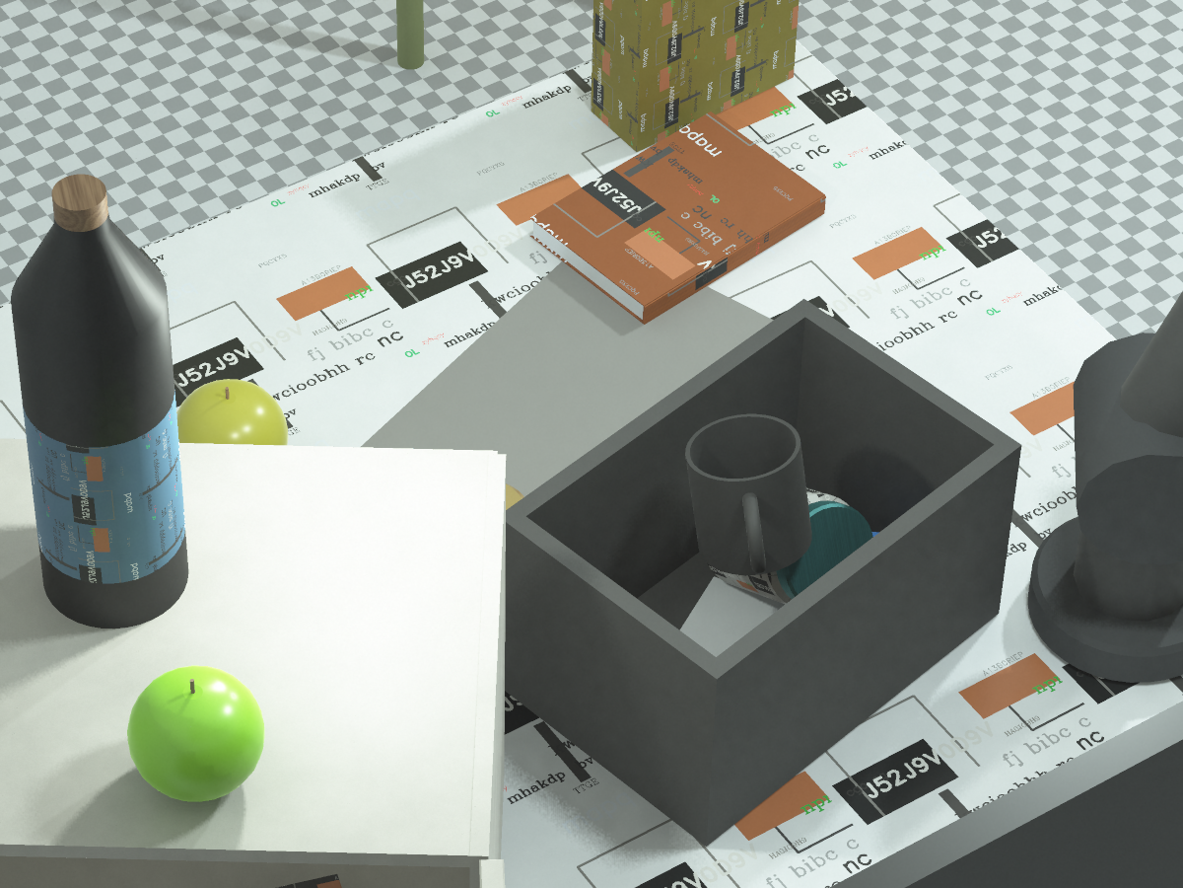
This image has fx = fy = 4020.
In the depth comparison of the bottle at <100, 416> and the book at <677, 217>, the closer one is the bottle.
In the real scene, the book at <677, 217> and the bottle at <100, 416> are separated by 0.90 m, point to point.
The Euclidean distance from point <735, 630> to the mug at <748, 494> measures 0.19 m.
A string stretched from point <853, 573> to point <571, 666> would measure 0.21 m.
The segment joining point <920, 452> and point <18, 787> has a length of 0.75 m.
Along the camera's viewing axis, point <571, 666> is 2.70 m out.
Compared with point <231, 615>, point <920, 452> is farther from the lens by 0.37 m.
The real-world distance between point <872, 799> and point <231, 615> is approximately 0.53 m.
